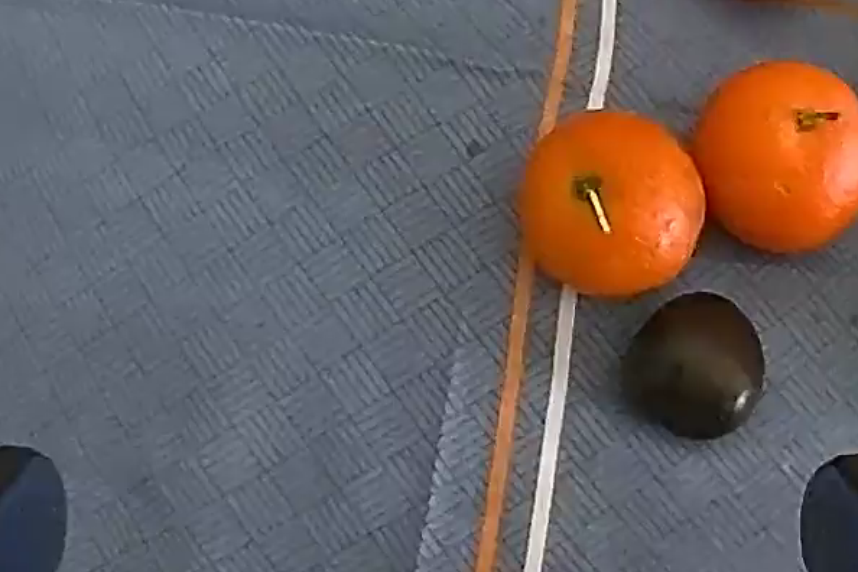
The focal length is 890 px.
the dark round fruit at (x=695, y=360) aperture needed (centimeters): 3
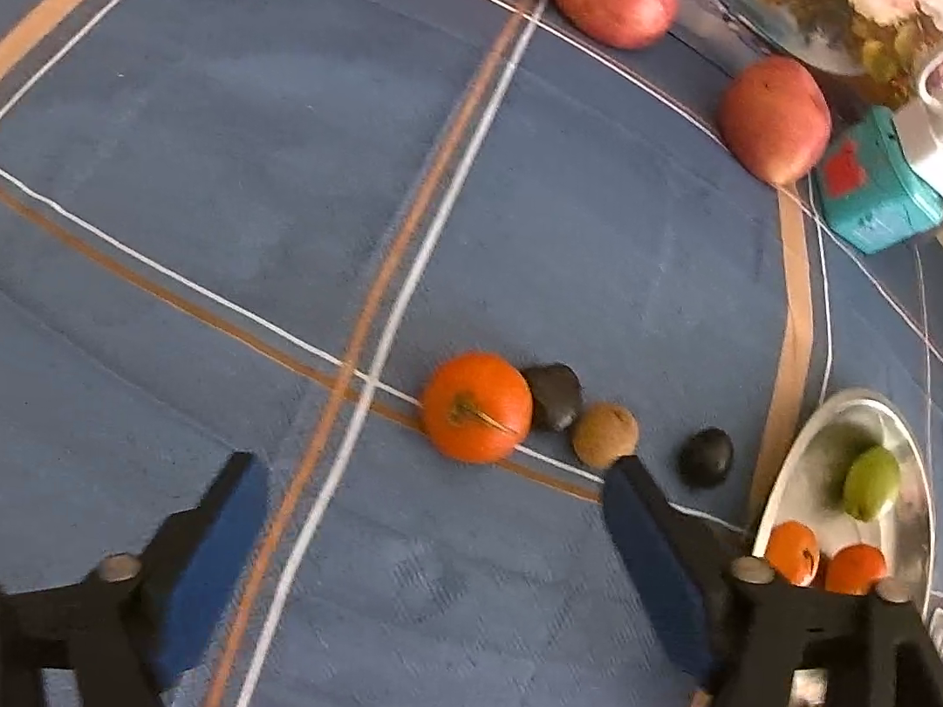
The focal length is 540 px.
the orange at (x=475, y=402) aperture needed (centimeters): 4
